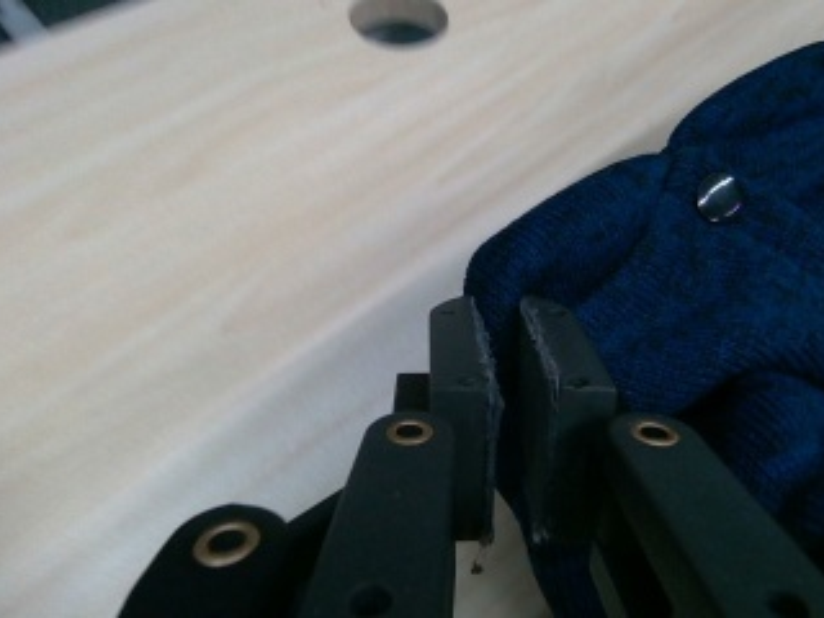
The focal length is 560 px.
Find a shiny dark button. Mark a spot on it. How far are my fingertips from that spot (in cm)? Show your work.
Where the fingertips would meet: at (495, 346), depth: about 11.4 cm
Shiny dark button: at (719, 196), depth: about 13.8 cm
Forward = object depth - fingertip depth = 13.8 - 11.4 = 2.4 cm
Right of the fingertips: about 5.8 cm
Down from the fingertips: about -3.5 cm
Distance = sqrt(forward^2 + right^2 + down^2) = sqrt(2.4^2 + 5.8^2 + (-3.5)^2) = 7.2 cm
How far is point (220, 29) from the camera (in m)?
0.26
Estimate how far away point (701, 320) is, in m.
0.11
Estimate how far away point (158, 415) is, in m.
0.17
